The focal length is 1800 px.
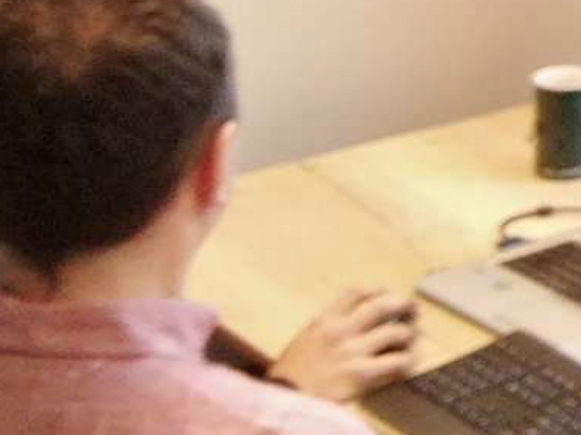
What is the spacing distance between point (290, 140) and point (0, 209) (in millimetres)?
1365

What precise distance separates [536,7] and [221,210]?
1.46 meters

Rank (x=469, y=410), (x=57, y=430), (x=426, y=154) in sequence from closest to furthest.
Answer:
(x=57, y=430)
(x=469, y=410)
(x=426, y=154)

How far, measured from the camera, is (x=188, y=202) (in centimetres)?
121

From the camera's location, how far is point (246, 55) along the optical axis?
2.44 m

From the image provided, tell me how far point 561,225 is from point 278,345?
1.42 feet

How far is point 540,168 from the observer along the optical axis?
2258mm

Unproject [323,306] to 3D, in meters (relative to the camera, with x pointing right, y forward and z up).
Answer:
(0.04, 1.94, -0.10)

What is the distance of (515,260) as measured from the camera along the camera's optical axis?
1984mm

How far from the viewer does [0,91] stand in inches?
45.2

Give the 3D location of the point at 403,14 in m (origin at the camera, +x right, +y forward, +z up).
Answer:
(0.16, 2.55, 0.29)

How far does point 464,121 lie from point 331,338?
0.82m

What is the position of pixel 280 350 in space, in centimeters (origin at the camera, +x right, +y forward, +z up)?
(-1, 185, -14)

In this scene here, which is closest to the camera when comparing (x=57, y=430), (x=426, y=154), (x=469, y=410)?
(x=57, y=430)

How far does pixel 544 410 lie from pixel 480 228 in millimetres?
497

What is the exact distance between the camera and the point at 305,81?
98.5 inches

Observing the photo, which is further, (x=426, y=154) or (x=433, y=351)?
(x=426, y=154)

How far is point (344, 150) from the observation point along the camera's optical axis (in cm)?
244

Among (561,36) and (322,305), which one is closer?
(322,305)

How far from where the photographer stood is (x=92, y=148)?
1.14m

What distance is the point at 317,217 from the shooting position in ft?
7.12

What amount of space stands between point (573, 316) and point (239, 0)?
0.77 m

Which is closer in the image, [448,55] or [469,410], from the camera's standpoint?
[469,410]
